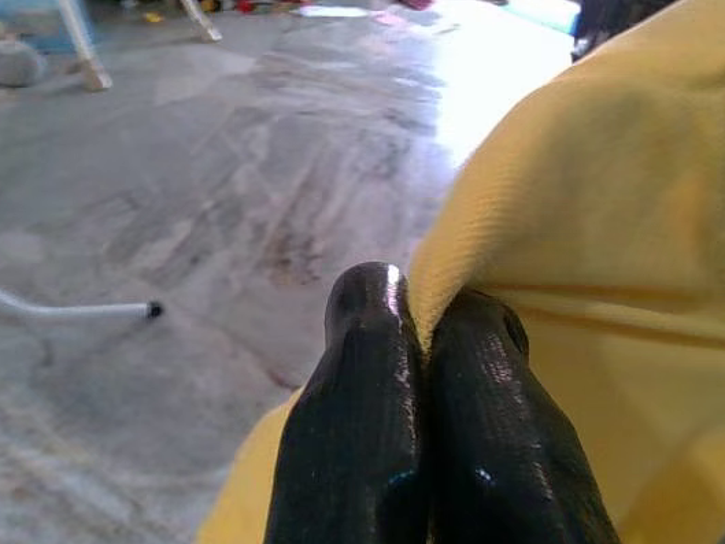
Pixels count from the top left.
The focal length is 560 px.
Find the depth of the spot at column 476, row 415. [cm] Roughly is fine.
6
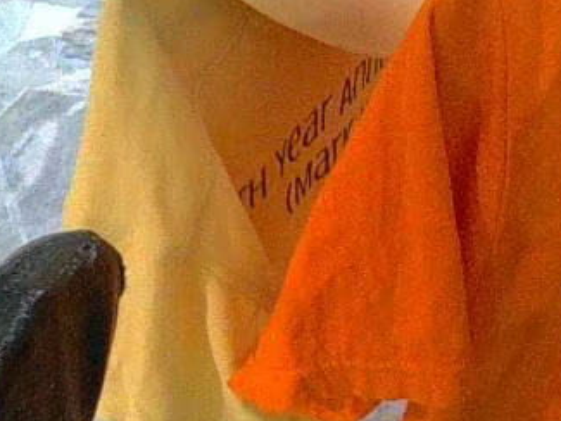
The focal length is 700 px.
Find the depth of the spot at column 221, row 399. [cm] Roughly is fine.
31
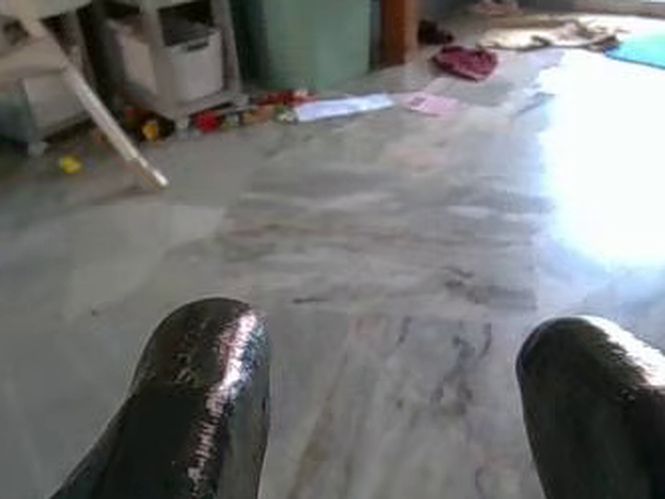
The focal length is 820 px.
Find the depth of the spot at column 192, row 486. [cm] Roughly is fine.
6
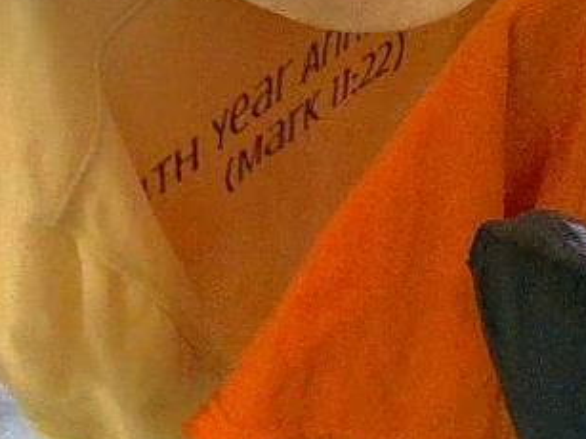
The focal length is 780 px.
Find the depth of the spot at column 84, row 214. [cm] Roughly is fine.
26
